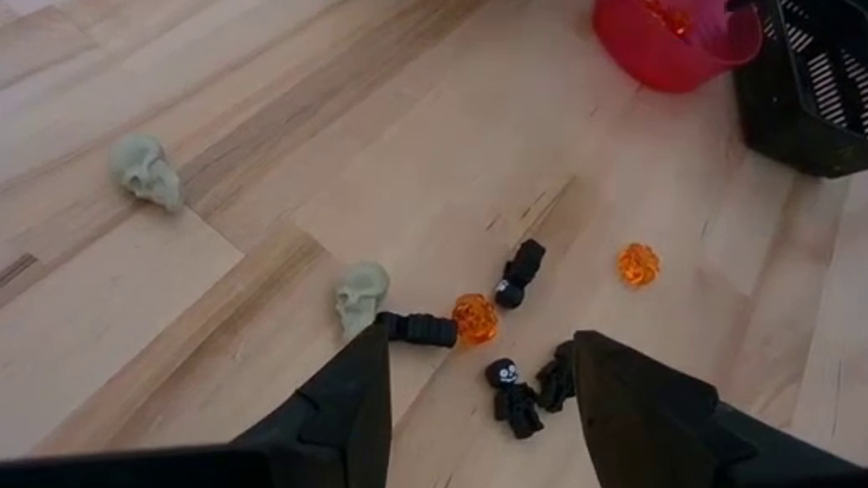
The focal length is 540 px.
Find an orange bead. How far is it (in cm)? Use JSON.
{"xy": [476, 319], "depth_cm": 24.4}
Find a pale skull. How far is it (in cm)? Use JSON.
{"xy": [141, 170], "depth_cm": 20.6}
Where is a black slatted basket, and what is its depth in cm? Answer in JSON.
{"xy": [818, 76], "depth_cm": 45.6}
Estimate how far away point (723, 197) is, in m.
0.363
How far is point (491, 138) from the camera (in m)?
0.304
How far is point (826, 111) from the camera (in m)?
0.438
